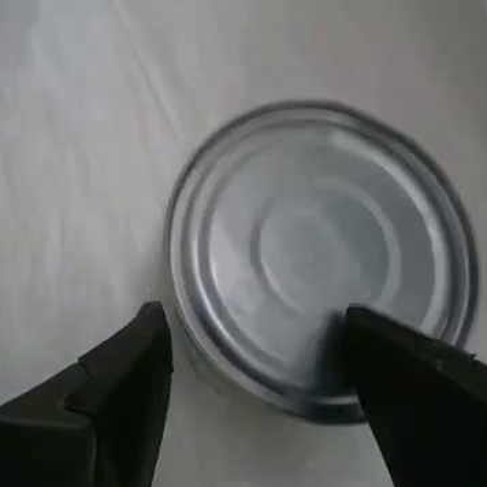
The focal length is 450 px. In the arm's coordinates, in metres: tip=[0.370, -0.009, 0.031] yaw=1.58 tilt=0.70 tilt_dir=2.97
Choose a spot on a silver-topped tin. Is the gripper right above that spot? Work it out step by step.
Silver-topped tin: pixel (323, 253)
Spot straight below the gripper: (267, 324)
Offset right in the picture ≈ 0.016 m
Offset up in the picture ≈ 0.019 m
Picture right, in the arm's axes = (cos(yaw), sin(yaw)) = (cos(1.58), sin(1.58)) = (-0.009, 1.000)
Picture up, in the arm's axes = (-sin(yaw), cos(yaw)) = (-1.000, -0.009)
Move = offset right · picture right + offset up · picture up = 0.016 · (-0.009, 1.000) + 0.019 · (-1.000, -0.009) = (-0.019, 0.016) m
Target = tip + move = (0.370, -0.009) + (-0.019, 0.016) = (0.351, 0.007) m
Length of the move = √((-0.019)² + 0.016²) = 0.025 m
Lined up (within 0.02 m)? 0.025 ≥ 0.02, so no
